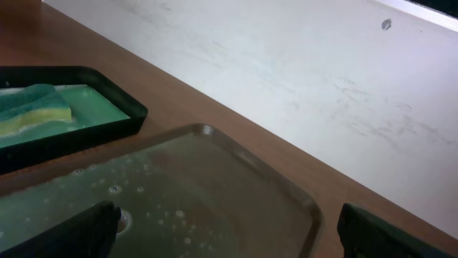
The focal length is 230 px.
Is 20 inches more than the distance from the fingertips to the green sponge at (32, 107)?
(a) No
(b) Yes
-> (b)
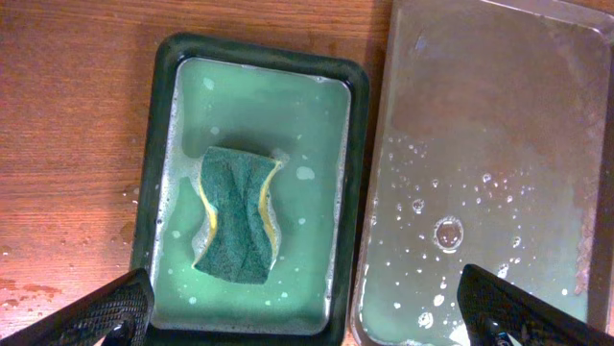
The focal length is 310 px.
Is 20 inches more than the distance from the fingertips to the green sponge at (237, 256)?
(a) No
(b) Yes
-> (b)
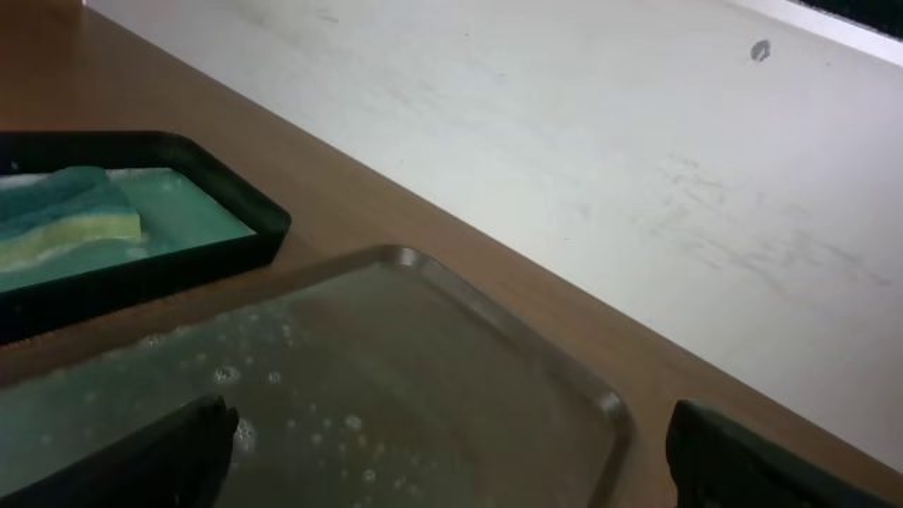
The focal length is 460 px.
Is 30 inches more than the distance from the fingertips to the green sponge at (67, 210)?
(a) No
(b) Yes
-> (b)
